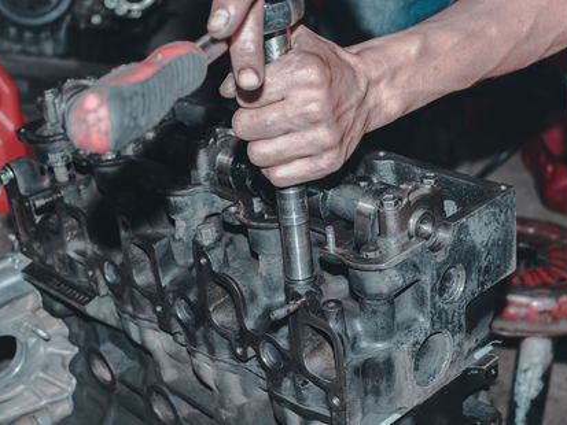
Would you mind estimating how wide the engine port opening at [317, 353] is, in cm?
2.9 cm wide.
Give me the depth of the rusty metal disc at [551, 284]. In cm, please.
150.5 cm or so.
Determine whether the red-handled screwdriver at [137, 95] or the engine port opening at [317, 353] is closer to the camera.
It's the red-handled screwdriver.
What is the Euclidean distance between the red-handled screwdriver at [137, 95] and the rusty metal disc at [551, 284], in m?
Looks like 0.816 m.
